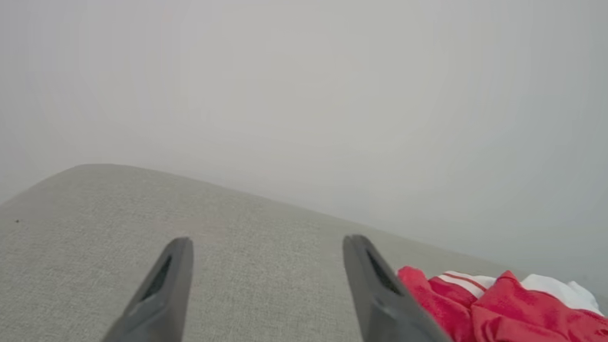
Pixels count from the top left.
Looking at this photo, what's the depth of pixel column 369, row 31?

Approx. 0.617 m.

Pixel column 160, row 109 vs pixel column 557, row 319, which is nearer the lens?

Pixel column 557, row 319.

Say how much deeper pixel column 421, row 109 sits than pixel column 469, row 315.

Approx. 0.344 m.

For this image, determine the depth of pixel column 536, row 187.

Approx. 0.695 m.

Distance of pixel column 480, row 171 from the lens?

Approx. 0.685 m.

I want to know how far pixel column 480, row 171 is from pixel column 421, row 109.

Approx. 0.155 m.

